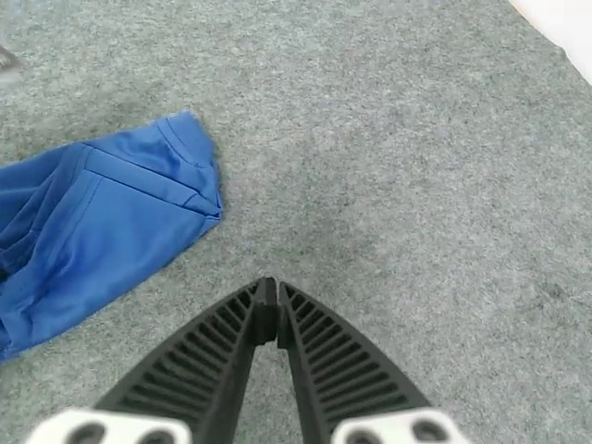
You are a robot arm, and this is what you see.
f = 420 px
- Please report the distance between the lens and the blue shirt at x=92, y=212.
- 282 millimetres.
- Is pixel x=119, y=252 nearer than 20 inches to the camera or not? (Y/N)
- Y.
